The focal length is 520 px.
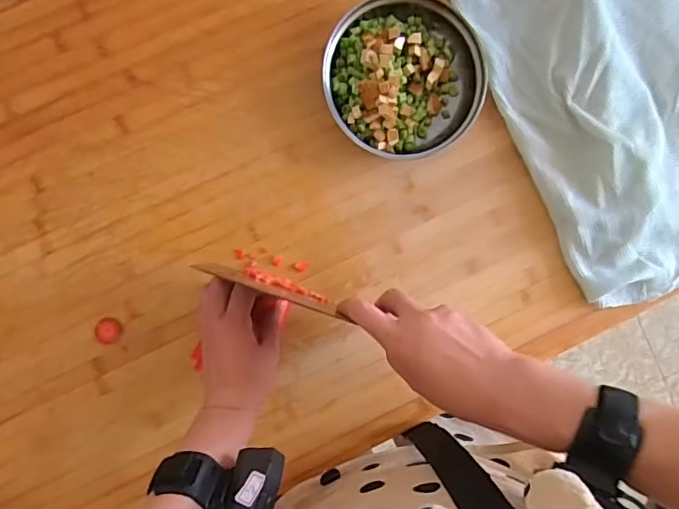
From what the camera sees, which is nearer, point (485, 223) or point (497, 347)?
point (497, 347)

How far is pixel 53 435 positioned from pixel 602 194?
2.025 feet

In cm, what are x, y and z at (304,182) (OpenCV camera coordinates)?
(-3.5, -7.3, 53.3)

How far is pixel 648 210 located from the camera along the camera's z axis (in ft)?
1.71

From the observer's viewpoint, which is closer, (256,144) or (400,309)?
(400,309)

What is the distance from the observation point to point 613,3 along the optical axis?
0.51 metres

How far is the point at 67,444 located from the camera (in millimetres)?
552

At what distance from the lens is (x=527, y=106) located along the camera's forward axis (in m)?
0.54

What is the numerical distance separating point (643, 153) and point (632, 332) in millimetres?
1061

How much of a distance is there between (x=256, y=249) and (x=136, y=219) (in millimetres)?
122

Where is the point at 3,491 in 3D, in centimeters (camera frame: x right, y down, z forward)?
(-34.0, 24.1, 54.6)

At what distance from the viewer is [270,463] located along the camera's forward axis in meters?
0.41

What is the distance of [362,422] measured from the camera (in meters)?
0.56

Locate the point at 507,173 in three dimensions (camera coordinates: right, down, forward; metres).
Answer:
(0.178, -0.086, 0.544)

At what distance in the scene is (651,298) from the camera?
560 millimetres

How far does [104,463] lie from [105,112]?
1.182ft

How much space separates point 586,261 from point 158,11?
1.661 feet

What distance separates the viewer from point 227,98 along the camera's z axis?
1.727ft

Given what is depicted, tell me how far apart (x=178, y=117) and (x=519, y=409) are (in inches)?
16.22

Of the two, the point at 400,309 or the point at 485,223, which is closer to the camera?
the point at 400,309

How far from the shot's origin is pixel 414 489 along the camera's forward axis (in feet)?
1.25
